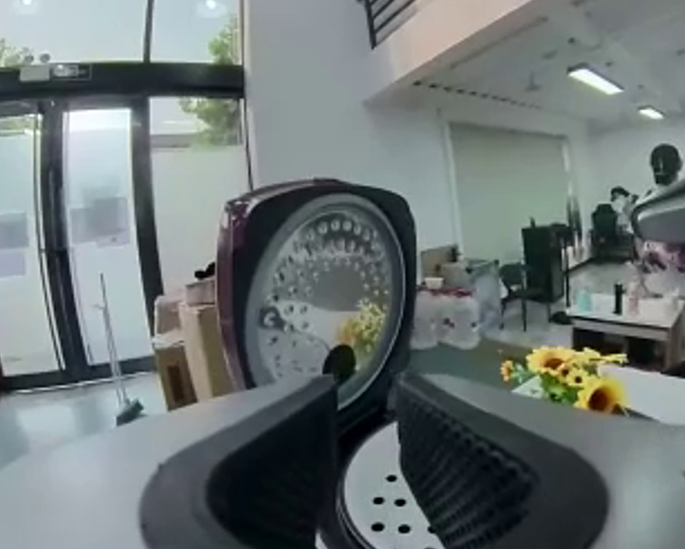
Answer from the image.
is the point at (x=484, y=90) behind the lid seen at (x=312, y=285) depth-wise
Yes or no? yes
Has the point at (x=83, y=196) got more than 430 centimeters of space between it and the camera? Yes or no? no
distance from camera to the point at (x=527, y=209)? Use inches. ~185.9 inches
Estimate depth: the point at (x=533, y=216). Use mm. ~4804 millimeters
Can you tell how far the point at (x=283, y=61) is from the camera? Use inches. ~111.8 inches
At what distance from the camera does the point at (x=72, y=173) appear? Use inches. ~93.4 inches
